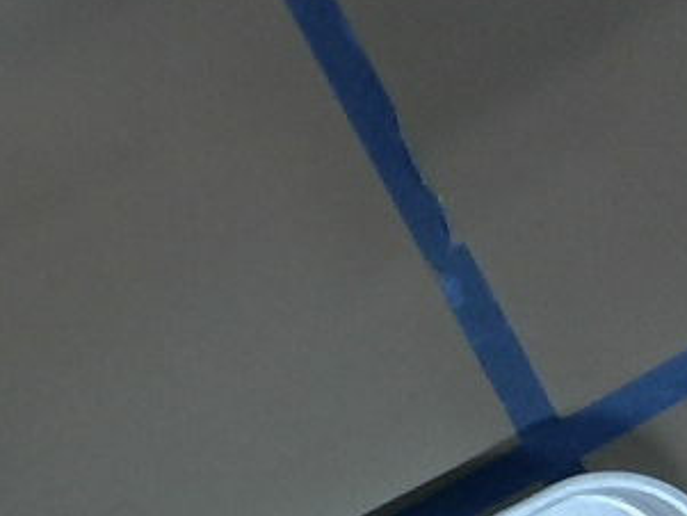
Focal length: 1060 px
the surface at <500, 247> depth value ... 242 mm.
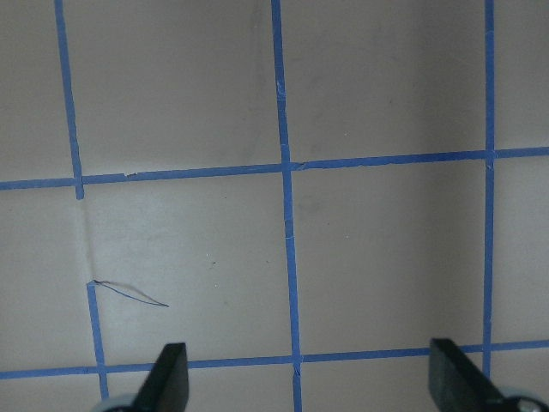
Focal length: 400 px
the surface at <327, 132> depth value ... 462 mm.
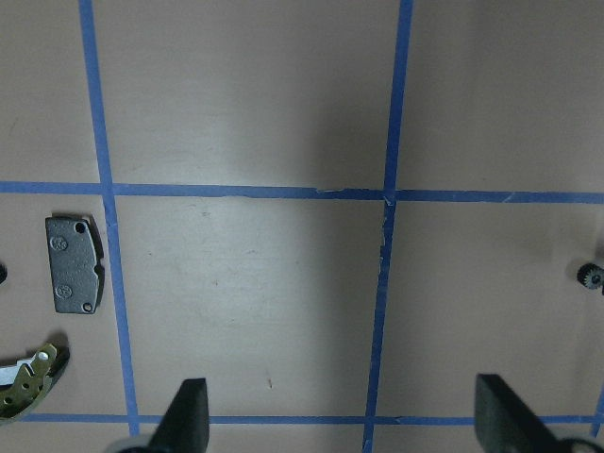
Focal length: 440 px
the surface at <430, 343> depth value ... 424 mm.
